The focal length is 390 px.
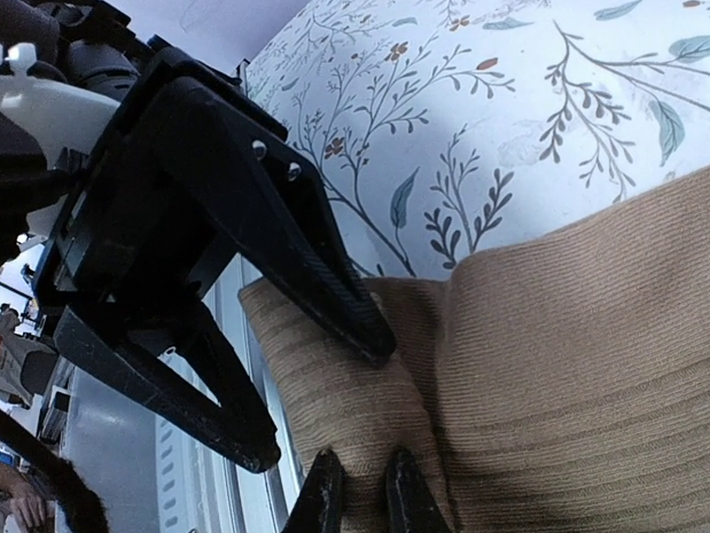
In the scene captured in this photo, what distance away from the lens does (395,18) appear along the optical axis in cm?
24.4

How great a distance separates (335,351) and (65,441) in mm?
580

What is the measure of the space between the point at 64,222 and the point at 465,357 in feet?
0.41

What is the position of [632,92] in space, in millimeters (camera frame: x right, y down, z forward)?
(95, -60, 102)

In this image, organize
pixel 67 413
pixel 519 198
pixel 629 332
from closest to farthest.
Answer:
pixel 629 332
pixel 519 198
pixel 67 413

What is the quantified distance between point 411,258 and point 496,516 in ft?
0.30

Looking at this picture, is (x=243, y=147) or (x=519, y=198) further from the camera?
(x=519, y=198)

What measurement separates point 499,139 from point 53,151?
5.91 inches

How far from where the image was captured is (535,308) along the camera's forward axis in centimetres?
8.9

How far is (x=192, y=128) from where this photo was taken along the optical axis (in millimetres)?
83

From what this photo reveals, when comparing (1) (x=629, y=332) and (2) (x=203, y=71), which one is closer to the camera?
(1) (x=629, y=332)

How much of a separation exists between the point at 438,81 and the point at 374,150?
48 mm

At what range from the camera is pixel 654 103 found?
9.4cm

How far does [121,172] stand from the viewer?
8.8cm

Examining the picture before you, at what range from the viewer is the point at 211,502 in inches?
6.13

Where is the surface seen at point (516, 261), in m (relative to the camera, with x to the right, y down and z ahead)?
(0.043, -0.001, 0.098)

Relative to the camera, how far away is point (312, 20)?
39.1 centimetres

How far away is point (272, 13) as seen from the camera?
1.687ft

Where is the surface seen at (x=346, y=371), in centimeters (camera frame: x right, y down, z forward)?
(-0.2, 2.6, 9.5)

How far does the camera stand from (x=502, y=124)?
137mm

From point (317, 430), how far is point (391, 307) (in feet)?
0.14

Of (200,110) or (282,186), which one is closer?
(200,110)

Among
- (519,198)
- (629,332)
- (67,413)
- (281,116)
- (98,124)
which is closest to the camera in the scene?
(629,332)
